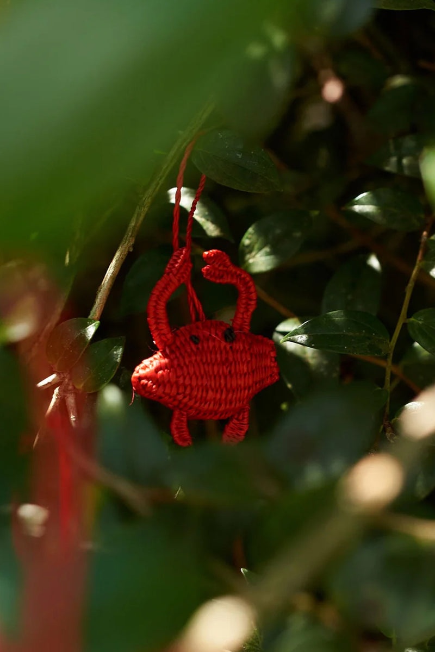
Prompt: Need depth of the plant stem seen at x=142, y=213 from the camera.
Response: 34.1 cm.

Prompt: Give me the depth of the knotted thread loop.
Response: 34.5 cm.

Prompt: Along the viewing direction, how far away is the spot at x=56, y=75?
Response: 18.2 cm.

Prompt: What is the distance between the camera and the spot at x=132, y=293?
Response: 37.9 cm.

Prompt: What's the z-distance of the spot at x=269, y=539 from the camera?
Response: 26.9 cm.

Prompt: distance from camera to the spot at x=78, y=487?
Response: 28.4 cm.

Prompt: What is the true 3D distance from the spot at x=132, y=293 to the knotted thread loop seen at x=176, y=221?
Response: 4.6 cm.

